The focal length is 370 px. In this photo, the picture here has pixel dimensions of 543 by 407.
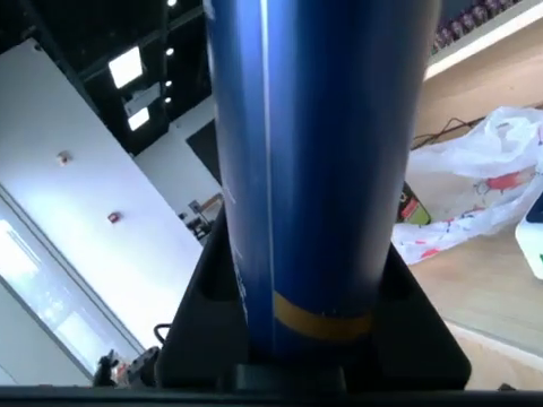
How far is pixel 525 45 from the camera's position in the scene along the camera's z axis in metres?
0.66

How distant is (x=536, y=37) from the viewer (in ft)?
2.10

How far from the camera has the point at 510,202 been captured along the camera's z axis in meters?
0.41

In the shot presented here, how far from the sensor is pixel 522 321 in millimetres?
327

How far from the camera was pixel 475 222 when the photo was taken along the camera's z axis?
38.3 cm

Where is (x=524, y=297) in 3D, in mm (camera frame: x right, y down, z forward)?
(234, 88, 346)

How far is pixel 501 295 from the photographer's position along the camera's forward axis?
36.7 centimetres

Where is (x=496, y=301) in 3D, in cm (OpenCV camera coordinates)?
(21.9, 9.6, 36.5)

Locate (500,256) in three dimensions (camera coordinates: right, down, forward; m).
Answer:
(0.252, 0.058, 0.411)

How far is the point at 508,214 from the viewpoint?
395mm

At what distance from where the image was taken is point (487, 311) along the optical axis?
1.191 ft

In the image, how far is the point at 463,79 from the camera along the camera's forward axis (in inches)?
31.74
